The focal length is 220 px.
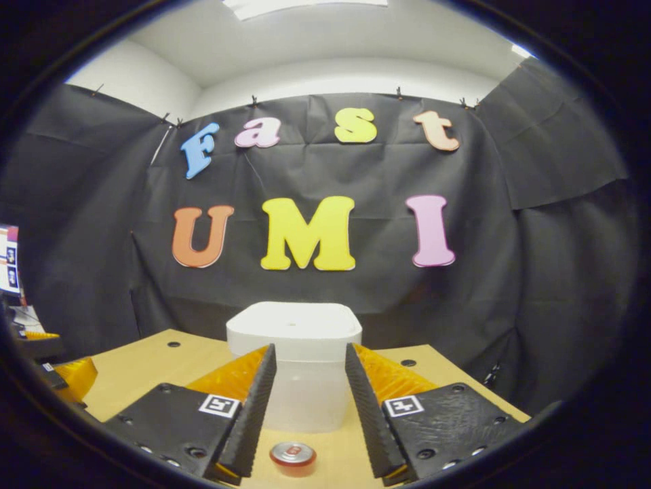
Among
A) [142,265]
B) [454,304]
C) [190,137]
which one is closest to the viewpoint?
[454,304]

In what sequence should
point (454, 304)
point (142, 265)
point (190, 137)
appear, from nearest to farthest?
point (454, 304), point (142, 265), point (190, 137)

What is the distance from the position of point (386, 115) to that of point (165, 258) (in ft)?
4.226

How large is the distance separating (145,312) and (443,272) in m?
1.393

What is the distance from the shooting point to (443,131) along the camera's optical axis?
0.752 m

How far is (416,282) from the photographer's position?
73.0 cm

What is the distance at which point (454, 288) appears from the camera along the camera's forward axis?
0.707m

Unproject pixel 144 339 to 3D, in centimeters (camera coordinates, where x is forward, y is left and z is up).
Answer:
(57.0, 75.1, -44.5)

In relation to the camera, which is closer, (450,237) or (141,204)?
(450,237)

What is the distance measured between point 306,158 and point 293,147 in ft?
0.323

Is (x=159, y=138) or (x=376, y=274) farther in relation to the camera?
(x=159, y=138)

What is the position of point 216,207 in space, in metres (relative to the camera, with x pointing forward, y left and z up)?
(0.853, 0.472, 0.187)

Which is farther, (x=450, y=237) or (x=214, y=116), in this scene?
(x=214, y=116)

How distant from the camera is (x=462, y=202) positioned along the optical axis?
0.717 m

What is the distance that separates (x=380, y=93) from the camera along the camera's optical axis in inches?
33.40

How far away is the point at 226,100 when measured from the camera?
1.029 metres

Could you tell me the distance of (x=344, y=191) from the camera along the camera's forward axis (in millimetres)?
818

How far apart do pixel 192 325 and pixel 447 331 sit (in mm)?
1092

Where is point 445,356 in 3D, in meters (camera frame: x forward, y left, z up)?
(0.685, -0.511, -0.521)

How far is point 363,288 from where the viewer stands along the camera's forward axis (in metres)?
0.759

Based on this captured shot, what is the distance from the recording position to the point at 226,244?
2.688ft

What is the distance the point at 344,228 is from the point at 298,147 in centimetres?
46.2

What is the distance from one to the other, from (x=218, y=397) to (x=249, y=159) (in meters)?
1.006
